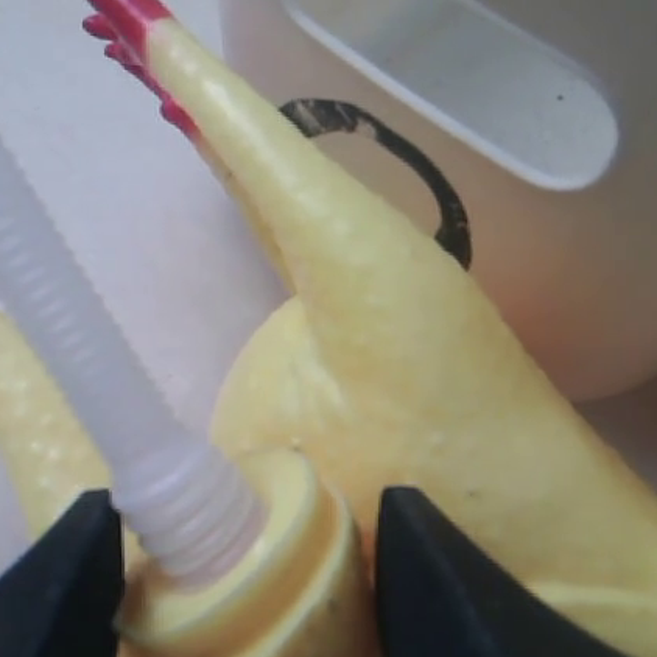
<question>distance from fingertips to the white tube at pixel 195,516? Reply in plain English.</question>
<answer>The white tube at pixel 195,516 is located 2.4 centimeters from the end effector's fingertips.</answer>
